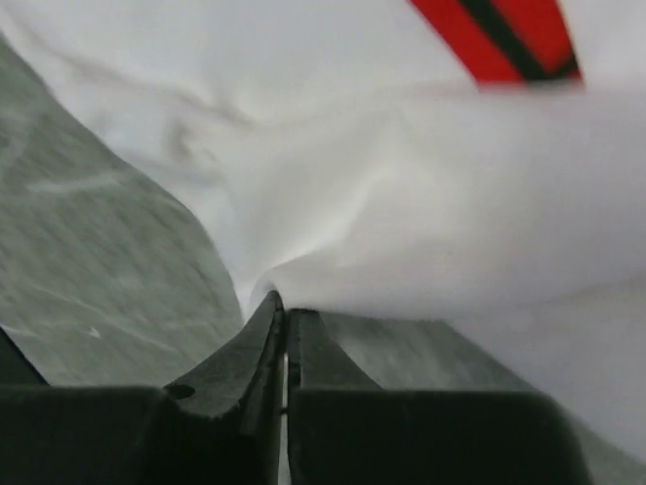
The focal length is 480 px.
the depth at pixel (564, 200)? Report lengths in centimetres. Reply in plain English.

Measured from the camera, pixel (564, 200) is 14.0 cm away.

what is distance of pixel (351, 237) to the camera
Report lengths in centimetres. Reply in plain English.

The depth of pixel (351, 237) is 16.1 cm.

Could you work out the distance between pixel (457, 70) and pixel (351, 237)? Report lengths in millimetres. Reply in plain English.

distance from pixel (457, 70) to pixel (351, 237) is roughly 60 mm

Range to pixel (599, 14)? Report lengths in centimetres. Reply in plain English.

The camera is separated from pixel (599, 14) by 12.5 cm.

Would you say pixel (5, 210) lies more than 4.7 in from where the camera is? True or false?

true

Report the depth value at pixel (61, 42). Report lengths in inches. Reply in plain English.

Along the camera's viewing axis, pixel (61, 42) is 7.2 in out.

